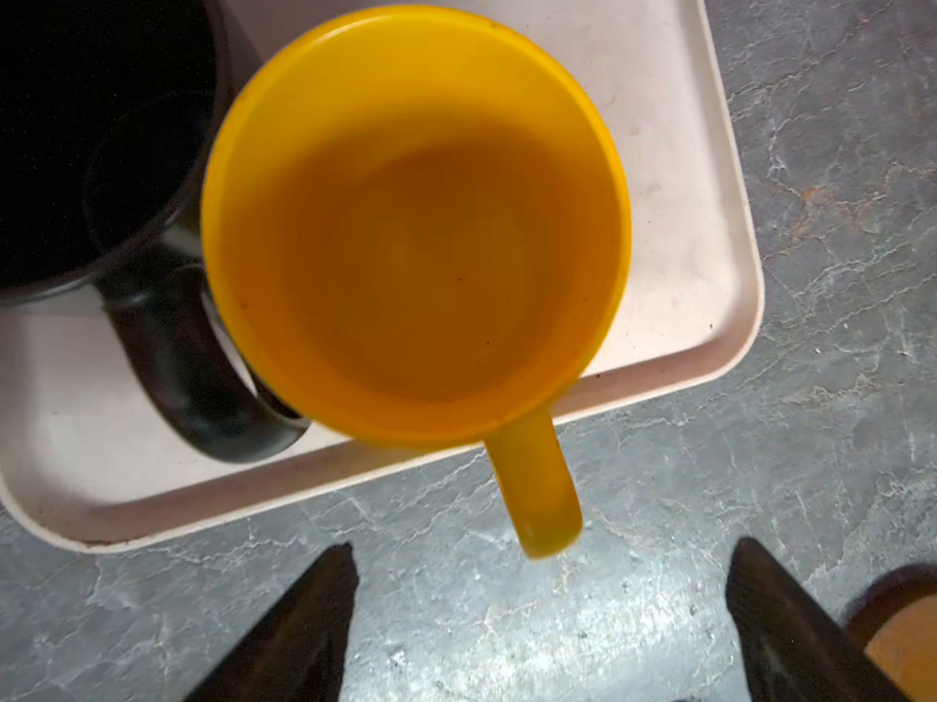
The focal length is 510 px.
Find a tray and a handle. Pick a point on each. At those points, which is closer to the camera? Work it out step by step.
Tray: pixel (723, 271), depth ≈ 21.7 cm
Handle: pixel (533, 482), depth ≈ 11.1 cm
Depths: 11.1 < 21.7
Closer: handle
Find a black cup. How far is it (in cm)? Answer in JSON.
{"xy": [8, 70], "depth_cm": 12.9}
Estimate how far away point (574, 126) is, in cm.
11.0
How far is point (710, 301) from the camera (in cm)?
21.5
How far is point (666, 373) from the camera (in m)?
0.204
